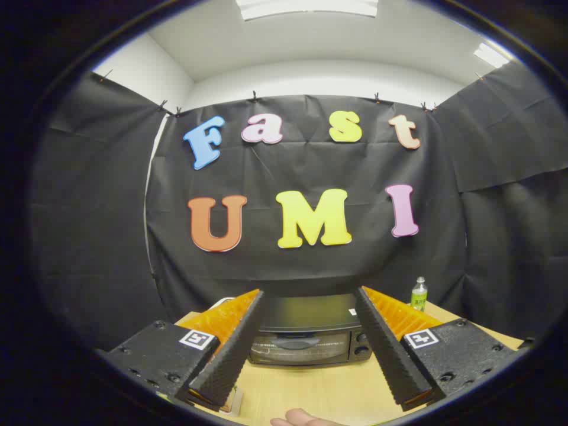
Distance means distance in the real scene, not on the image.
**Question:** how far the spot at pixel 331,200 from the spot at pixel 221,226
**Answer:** approx 557 millimeters

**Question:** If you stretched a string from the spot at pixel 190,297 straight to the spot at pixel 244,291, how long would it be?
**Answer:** Best guess: 324 millimeters.

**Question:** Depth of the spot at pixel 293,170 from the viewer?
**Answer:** Roughly 950 millimeters.

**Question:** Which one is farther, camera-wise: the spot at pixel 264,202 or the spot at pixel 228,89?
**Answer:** It's the spot at pixel 228,89.

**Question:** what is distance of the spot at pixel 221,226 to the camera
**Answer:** The spot at pixel 221,226 sits about 892 millimeters away.

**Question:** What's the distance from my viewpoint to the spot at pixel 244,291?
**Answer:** It's roughly 811 millimeters from the lens.

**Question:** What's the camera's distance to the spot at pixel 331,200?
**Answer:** 907 millimeters or so.

